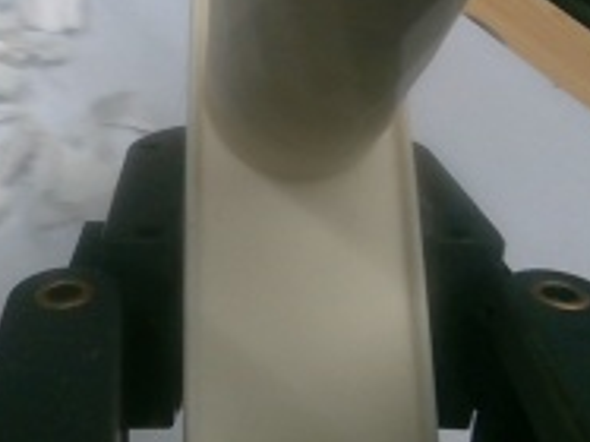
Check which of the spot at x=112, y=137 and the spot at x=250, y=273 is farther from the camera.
spot at x=112, y=137
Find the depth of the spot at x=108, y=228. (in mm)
83
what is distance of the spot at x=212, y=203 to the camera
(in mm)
85
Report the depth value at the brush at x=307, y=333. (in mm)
78
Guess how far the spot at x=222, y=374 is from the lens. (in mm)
75
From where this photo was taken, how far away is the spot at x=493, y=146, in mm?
311
